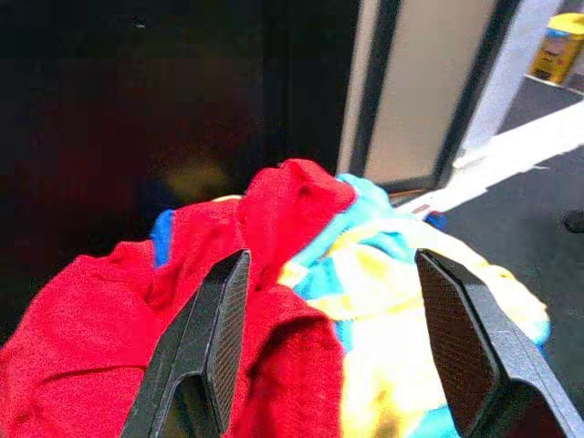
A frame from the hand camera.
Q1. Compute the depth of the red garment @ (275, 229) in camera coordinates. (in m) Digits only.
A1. 0.284

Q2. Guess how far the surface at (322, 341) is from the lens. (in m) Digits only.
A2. 0.181

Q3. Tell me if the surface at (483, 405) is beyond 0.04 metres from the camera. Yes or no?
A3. Yes

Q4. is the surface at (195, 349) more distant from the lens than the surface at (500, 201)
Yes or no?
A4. No

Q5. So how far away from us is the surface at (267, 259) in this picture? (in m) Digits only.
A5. 0.268

